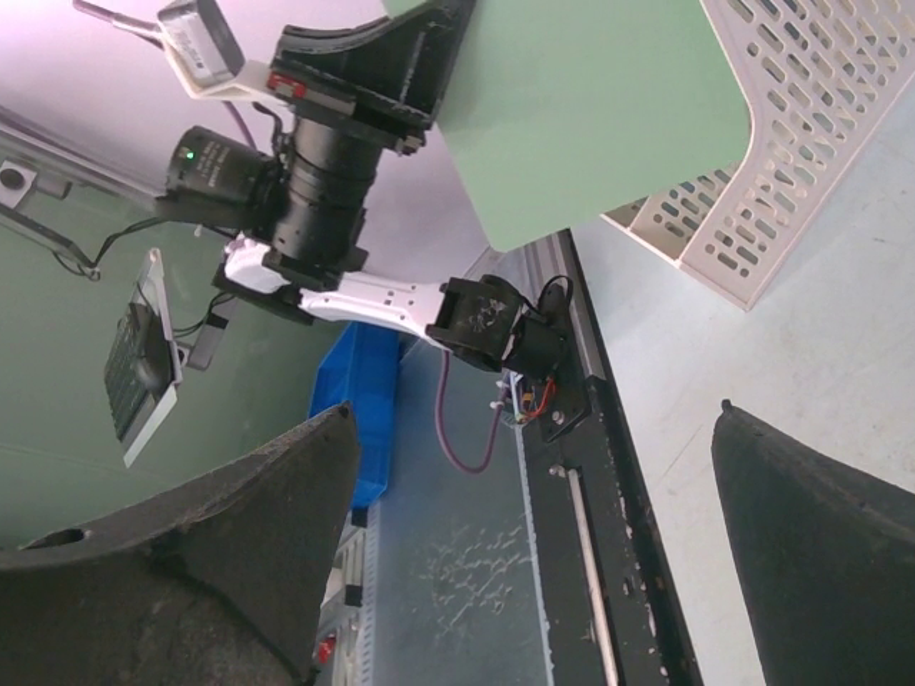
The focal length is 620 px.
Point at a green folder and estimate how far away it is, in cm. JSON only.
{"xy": [592, 113], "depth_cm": 42.6}
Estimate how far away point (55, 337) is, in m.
1.223
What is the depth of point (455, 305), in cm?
62.1
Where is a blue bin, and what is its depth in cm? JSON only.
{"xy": [356, 370], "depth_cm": 101.9}
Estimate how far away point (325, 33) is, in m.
0.368
